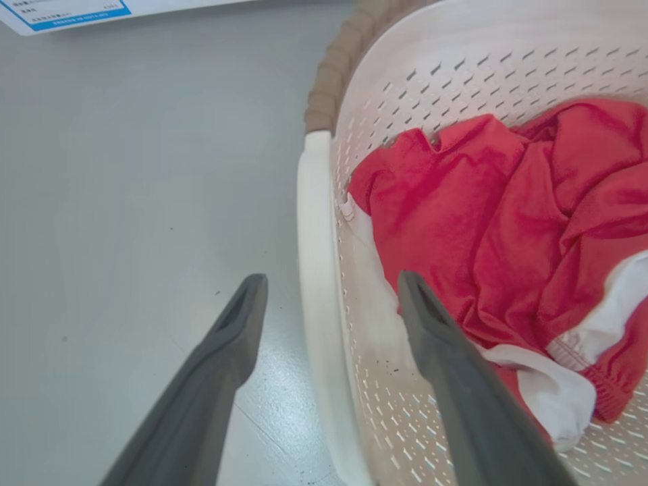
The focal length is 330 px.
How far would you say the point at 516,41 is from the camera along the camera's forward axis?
0.487 ft

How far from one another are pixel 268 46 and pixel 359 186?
5.10 inches

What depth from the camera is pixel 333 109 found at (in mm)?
113

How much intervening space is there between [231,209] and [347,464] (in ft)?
0.640

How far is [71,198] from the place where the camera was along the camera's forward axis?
0.823 feet

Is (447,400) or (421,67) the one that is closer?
(447,400)

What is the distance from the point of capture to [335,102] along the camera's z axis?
11.3cm

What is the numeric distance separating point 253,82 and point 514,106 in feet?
0.610

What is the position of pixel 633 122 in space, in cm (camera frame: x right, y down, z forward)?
(19.2, -7.5, 19.2)

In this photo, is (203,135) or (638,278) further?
(203,135)

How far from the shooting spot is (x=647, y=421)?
0.189 metres

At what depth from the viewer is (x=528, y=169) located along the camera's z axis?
20.9cm

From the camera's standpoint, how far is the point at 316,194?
0.344 ft

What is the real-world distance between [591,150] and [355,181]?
149mm

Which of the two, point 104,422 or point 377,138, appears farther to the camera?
point 104,422

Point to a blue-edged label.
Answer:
(71,13)

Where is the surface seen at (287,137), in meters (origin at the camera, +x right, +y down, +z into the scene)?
(-0.027, -0.081, 0.254)

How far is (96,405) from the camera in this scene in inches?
10.11
